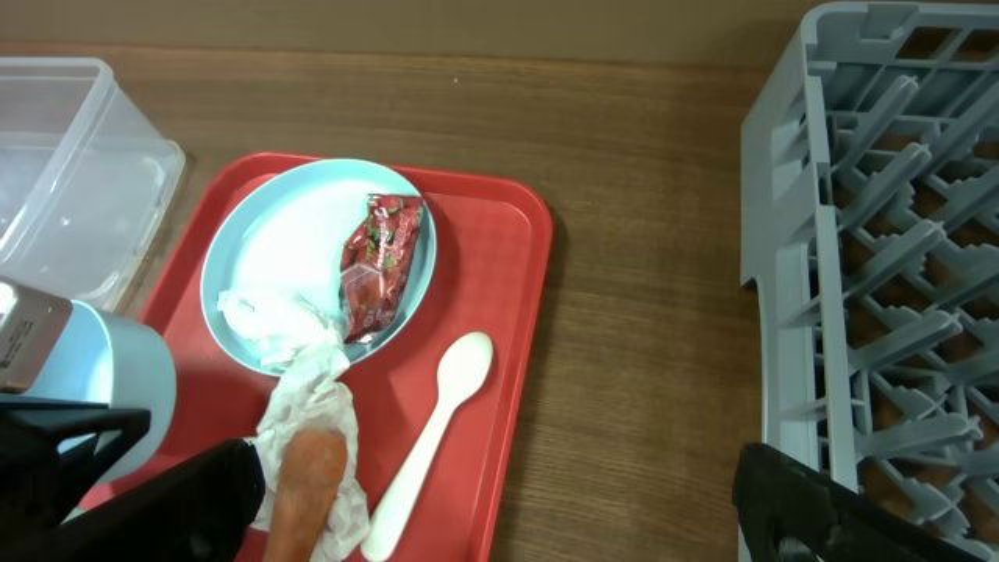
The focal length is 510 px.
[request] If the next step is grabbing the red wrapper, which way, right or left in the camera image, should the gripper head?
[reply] Left
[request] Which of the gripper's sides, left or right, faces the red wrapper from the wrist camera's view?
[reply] Left
